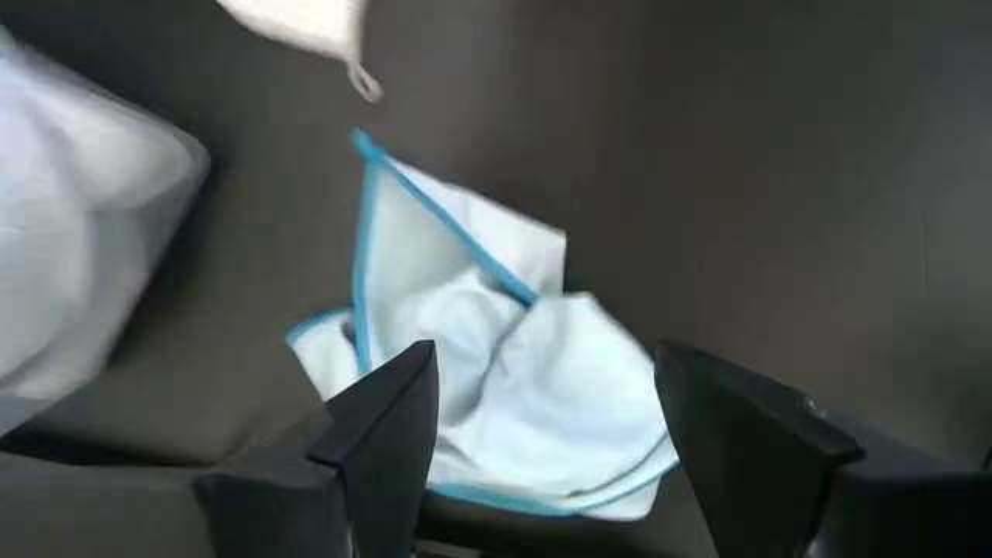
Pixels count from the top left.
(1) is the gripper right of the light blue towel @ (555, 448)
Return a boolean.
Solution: false
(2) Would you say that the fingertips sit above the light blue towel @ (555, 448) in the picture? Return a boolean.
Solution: true
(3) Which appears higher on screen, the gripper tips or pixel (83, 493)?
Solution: the gripper tips
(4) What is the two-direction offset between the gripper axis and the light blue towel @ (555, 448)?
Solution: right by 1.4 cm; down by 8.9 cm
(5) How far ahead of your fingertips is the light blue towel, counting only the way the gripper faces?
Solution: approximately 8.7 cm
